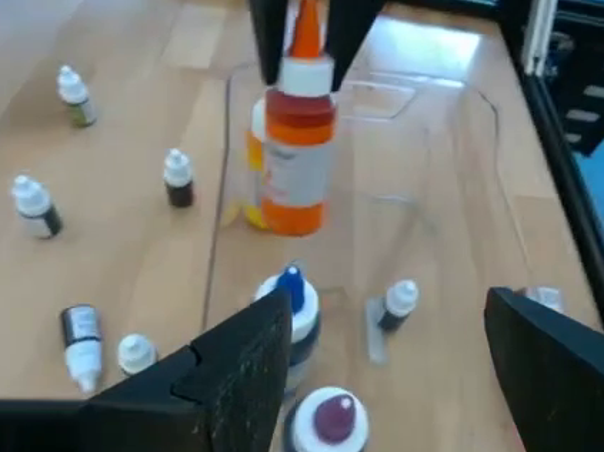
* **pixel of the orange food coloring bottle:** 294,146
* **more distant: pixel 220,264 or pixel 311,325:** Pixel 220,264
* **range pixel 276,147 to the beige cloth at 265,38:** Not in view
